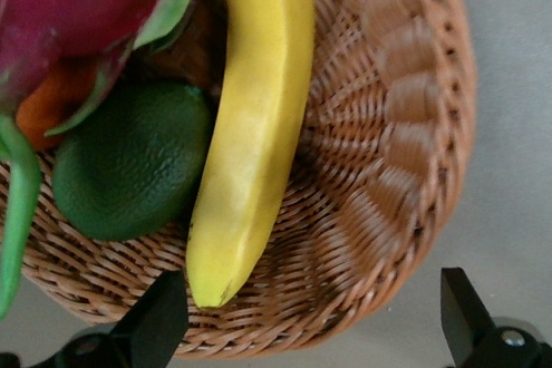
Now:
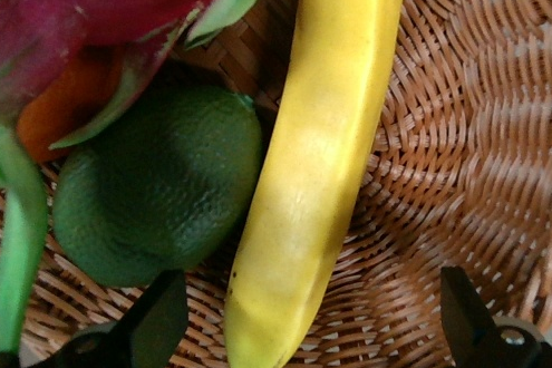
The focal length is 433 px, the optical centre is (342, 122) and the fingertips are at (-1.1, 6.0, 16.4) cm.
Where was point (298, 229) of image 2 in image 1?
[236, 187]
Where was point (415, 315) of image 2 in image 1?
[343, 253]
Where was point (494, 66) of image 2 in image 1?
[393, 52]
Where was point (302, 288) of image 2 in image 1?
[241, 232]
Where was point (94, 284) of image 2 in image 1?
[90, 243]
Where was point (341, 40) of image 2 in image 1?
[260, 40]
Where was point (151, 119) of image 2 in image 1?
[119, 109]
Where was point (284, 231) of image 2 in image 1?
[226, 189]
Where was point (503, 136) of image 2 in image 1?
[402, 109]
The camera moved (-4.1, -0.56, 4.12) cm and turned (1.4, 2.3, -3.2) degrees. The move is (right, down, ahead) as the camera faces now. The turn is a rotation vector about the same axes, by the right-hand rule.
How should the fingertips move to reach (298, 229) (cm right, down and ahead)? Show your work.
Same point in image 1: (236, 187)
Lens distortion: small
Corrected for the turn = (236, 187) rotated by (-1.4, -2.3, 3.2) degrees = (213, 192)
Parallax in x = 213 - 298 = -85 px
Pixels from centre = 213 - 342 = -129 px
Depth = (focal length * move right - pixels from centre * move ahead) / parallax = (433 * (-4.1) - (-129) * 4.12) / (-85) = (-1775.3 - (-531.48)) / (-85) = -1243.82 / (-85) = 14.6 cm
Right of the camera = (x - centre x) * depth / focal length = (298 - 342) * 14.6 / 433 = -1.5 cm
Down from the camera = (y - centre y) * depth / focal length = (229 - 122) * 14.6 / 433 = 3.6 cm
From the fingertips = (right, down, depth) - fingertips = (-1.5, 3.6, 14.6) - (-1.1, 6.0, 16.4) = (-0.4, -2.4, -1.8) cm
Would closing now pinch that exact spot? no
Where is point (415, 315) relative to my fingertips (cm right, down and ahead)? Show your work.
Same point in image 1: (343, 253)
Lens distortion: small
Corrected for the turn = (343, 253) rotated by (-1.4, -2.3, 3.2) degrees = (318, 264)
Parallax in x = 318 - 415 = -97 px
Pixels from centre = 318 - 342 = -24 px
Depth = (focal length * move right - pixels from centre * move ahead) / parallax = (433 * (-4.1) - (-24) * 4.12) / (-97) = (-1775.3 - (-98.88)) / (-97) = -1676.42 / (-97) = 17.3 cm
Right of the camera = (x - centre x) * depth / focal length = (415 - 342) * 17.3 / 433 = 2.9 cm
Down from the camera = (y - centre y) * depth / focal length = (315 - 122) * 17.3 / 433 = 7.7 cm
From the fingertips = (right, down, depth) - fingertips = (2.9, 7.7, 17.3) - (-1.1, 6.0, 16.4) = (4.0, 1.7, 0.9) cm
Would closing now pinch that exact spot? no
